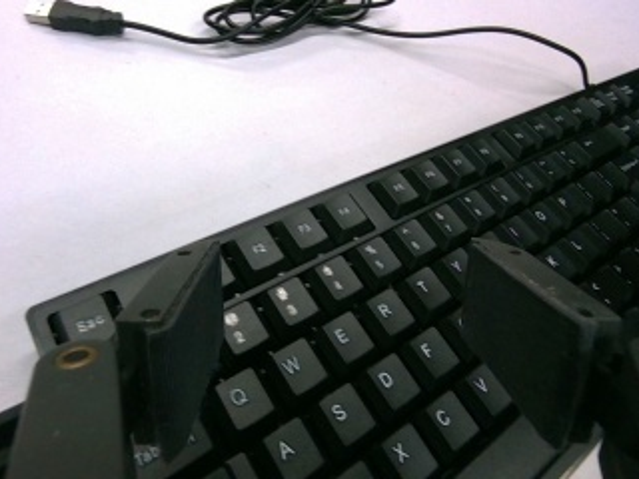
What's the range from the camera to the USB plug at pixel (70, 18)?
1) 0.02 m
2) 0.22 m
3) 0.10 m
4) 0.05 m
-> 2)
How far is the surface at (544, 210) from me, looking through this camera?
1) 0.20 m
2) 0.09 m
3) 0.41 m
-> 1)
Can you tell if the surface at (506, 190) is more than 0.5 m away from the camera?
1) Yes
2) No
-> 2)
Estimate the camera's range to the surface at (290, 92).
1) 0.23 m
2) 0.34 m
-> 1)
Camera-to-surface at (84, 274) range?
1) 0.15 m
2) 0.10 m
3) 0.04 m
4) 0.06 m
-> 1)
What distance separates the surface at (158, 192) from the camera?
1) 0.18 m
2) 0.11 m
-> 1)
Estimate how far from the lens the surface at (542, 32) is.
1) 0.70 m
2) 0.49 m
3) 0.34 m
-> 3)
